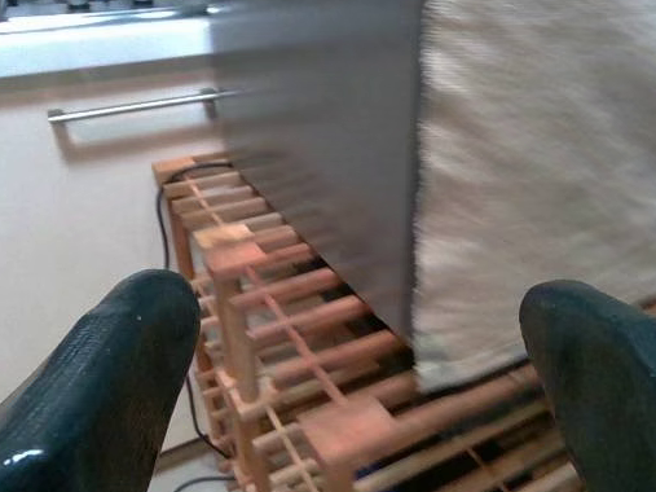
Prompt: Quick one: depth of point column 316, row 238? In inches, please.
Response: About 18.4 inches

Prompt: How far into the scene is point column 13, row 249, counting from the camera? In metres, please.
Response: About 0.685 metres

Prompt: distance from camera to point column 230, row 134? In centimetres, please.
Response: About 67.5 centimetres

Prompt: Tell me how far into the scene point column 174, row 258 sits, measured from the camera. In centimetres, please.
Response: About 77.5 centimetres

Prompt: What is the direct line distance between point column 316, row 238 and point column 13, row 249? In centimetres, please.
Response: About 45.6 centimetres

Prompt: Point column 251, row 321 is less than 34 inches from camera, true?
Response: Yep

